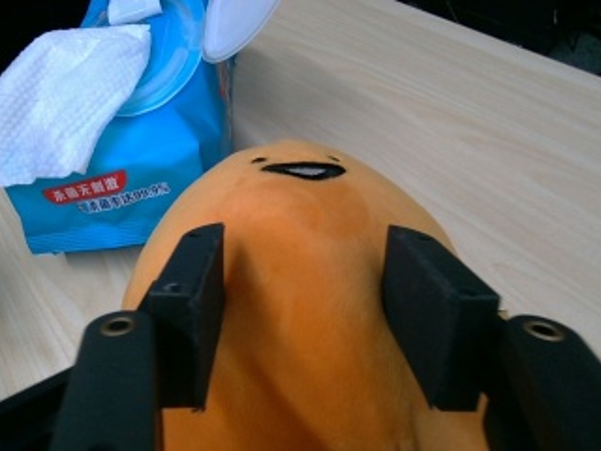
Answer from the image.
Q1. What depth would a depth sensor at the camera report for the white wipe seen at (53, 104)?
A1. 19.8 cm

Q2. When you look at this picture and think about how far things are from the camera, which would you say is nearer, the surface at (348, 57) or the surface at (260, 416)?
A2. The surface at (260, 416)

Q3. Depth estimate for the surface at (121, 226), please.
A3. 21.1 cm

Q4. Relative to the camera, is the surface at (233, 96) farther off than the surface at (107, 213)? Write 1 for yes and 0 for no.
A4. 1

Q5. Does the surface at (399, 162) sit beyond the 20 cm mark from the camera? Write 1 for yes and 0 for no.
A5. 1

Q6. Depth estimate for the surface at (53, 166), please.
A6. 18.3 cm

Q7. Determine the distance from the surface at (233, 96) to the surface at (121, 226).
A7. 15.2 cm

